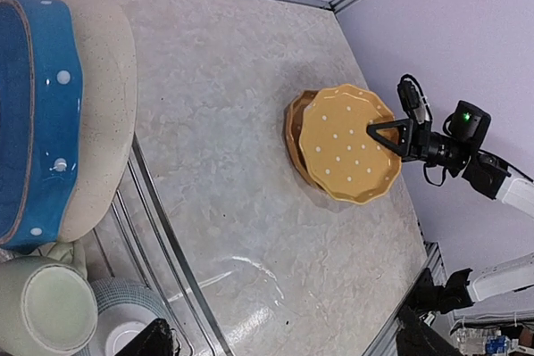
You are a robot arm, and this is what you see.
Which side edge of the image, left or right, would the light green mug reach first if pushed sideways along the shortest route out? left
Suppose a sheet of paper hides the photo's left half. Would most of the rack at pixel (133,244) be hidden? yes
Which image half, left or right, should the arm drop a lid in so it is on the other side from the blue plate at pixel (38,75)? right
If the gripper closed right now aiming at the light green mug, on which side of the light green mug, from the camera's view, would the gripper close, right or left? right
